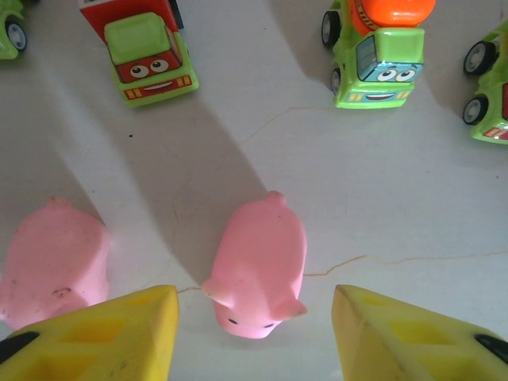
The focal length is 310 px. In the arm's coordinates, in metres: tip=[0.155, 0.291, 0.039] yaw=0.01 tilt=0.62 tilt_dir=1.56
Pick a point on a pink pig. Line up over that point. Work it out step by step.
Pink pig: pixel (252, 286)
Going straight down, the gripper lands at: (256, 301)
Gap right in the picture ≈ -0.002 m
Gap up in the picture ≈ 0.004 m
Picture right, in the arm's axes = (cos(yaw), sin(yaw)) = (cos(0.01), sin(0.01)) = (1.000, 0.010)
Picture up, in the arm's axes = (-sin(yaw), cos(yaw)) = (-0.010, 1.000)
Move = gap right × picture right + gap up × picture up = -0.002 × (1.000, 0.010) + 0.004 × (-0.010, 1.000) = (-0.002, 0.004) m
Goal = tip + move = (0.155, 0.291) + (-0.002, 0.004) = (0.153, 0.295) m
Length of the move = √((-0.002)² + 0.004²) = 0.004 m
Lined up before moving (within 0.02 m)? 0.004 < 0.02, so yes
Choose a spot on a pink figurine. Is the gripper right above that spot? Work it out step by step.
Pink figurine: pixel (53, 275)
Going straight down, the gripper lands at: (256, 301)
Gap right in the picture ≈ -0.063 m
Gap up in the picture ≈ 0.007 m
Picture right, in the arm's axes = (cos(yaw), sin(yaw)) = (cos(0.01), sin(0.01)) = (1.000, 0.010)
Picture up, in the arm's axes = (-sin(yaw), cos(yaw)) = (-0.010, 1.000)
Move = gap right × picture right + gap up × picture up = -0.063 × (1.000, 0.010) + 0.007 × (-0.010, 1.000) = (-0.063, 0.006) m
Goal = tip + move = (0.155, 0.291) + (-0.063, 0.006) = (0.092, 0.297) m
Length of the move = √((-0.063)² + 0.006²) = 0.063 m
Lined up (within 0.02 m)? 0.063 ≥ 0.02, so no
